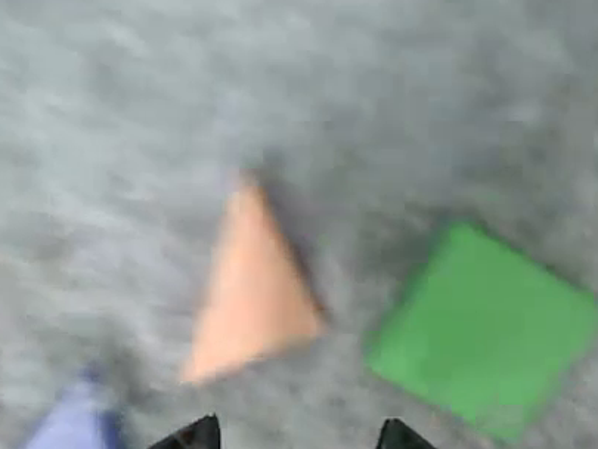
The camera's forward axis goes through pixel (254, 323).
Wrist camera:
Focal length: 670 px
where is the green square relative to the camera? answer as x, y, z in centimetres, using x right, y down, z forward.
(4.5, 0.0, 13.3)
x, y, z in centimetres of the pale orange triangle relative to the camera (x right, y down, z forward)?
(-0.1, -0.8, 13.6)
